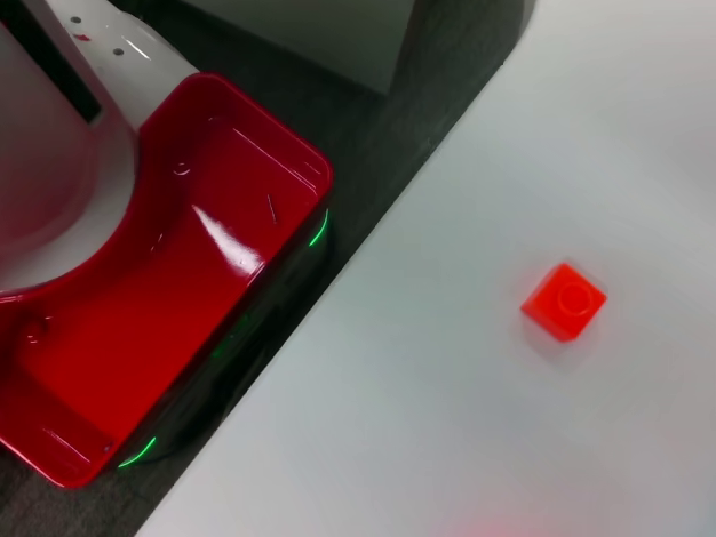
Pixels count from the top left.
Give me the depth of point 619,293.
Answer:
19.3 cm
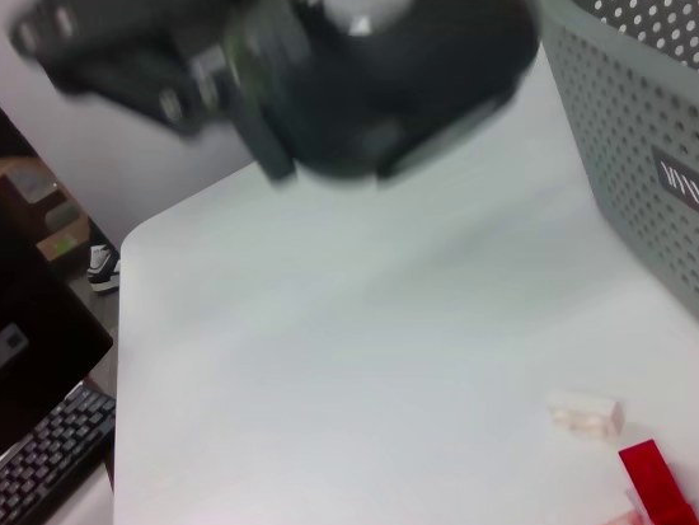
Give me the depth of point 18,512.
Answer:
76.1 cm
